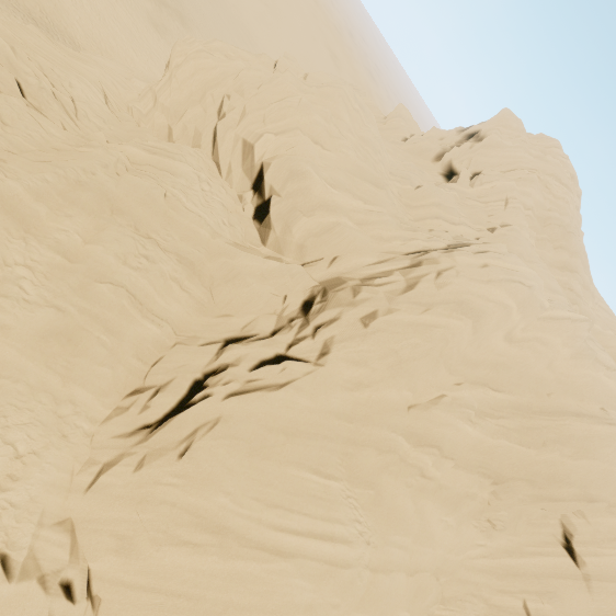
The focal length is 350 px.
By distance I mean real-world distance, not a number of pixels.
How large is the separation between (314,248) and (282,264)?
1.75m

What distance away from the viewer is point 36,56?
1612cm

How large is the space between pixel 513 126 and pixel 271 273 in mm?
20986

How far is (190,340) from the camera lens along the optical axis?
13.9 m

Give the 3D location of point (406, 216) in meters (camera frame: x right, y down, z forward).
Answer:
(4.44, -4.16, 16.36)

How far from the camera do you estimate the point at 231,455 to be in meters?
9.97

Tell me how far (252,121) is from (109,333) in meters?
11.0

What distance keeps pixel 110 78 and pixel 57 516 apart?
932 inches

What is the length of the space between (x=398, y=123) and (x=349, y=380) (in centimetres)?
2436

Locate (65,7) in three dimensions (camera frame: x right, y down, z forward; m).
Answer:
(-22.37, -27.61, 32.10)

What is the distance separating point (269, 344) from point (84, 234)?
7.54m

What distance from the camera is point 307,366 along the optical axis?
11738mm

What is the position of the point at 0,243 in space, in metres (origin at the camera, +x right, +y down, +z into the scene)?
(-9.24, -1.92, 10.20)

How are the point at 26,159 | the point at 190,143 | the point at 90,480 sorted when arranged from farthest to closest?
the point at 190,143 > the point at 26,159 > the point at 90,480

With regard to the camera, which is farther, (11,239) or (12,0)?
(12,0)

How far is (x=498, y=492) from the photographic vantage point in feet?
46.7

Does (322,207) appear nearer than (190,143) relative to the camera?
Yes

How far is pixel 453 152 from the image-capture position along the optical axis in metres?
23.0

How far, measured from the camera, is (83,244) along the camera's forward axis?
39.0ft

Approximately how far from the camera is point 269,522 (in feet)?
31.7

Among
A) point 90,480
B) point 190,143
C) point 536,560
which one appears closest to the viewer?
point 90,480

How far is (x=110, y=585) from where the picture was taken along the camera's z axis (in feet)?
31.5

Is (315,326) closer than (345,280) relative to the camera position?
Yes
